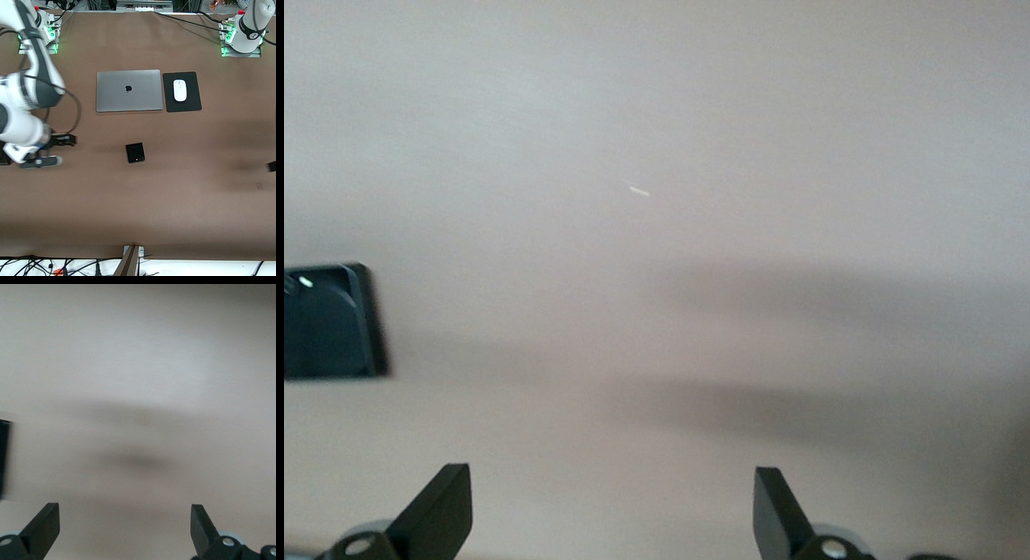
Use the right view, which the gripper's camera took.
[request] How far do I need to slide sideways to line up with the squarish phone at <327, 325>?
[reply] Left 0.21m.
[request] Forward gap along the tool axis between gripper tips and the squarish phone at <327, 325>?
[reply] 0.18m.
